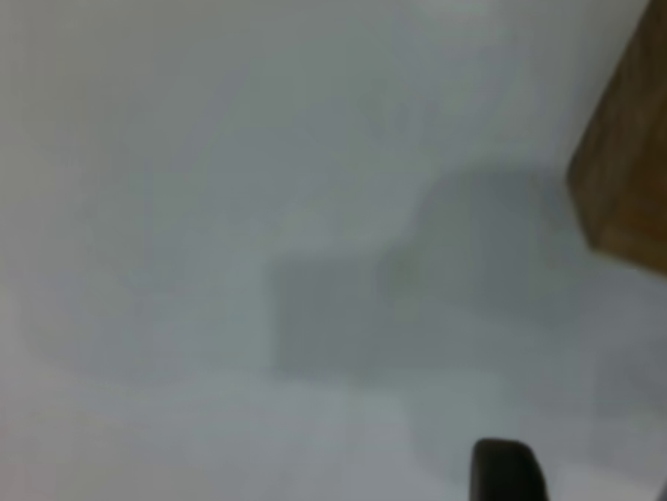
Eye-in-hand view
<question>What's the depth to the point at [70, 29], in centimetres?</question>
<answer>16.1 centimetres from the camera.</answer>
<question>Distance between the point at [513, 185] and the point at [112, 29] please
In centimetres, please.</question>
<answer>Somewhere around 7.5 centimetres.</answer>
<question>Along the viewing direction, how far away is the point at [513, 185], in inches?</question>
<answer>Estimated at 6.3 inches.</answer>
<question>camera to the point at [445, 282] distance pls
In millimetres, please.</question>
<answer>Estimated at 169 millimetres.</answer>
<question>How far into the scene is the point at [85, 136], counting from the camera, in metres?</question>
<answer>That's 0.167 metres.</answer>
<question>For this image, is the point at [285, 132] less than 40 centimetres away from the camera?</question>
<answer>Yes</answer>
